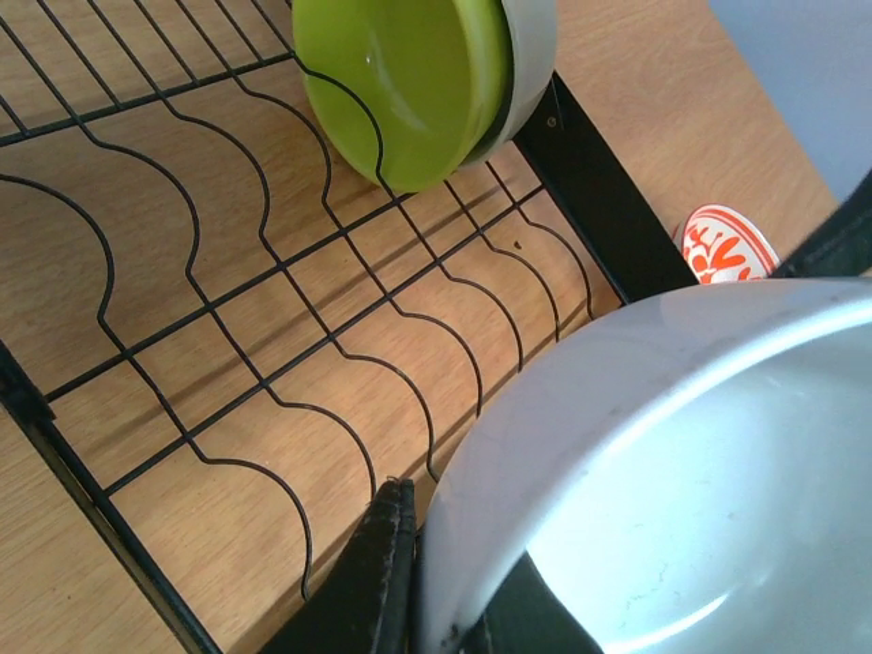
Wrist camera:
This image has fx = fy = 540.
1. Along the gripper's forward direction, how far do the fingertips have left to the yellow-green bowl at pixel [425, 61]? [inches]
8.6in.
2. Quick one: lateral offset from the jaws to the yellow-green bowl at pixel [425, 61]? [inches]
Left by 0.3in.
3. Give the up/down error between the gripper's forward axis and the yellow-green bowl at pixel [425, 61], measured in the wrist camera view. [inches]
Up by 2.9in.
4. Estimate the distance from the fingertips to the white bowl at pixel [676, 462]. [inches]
2.2in.
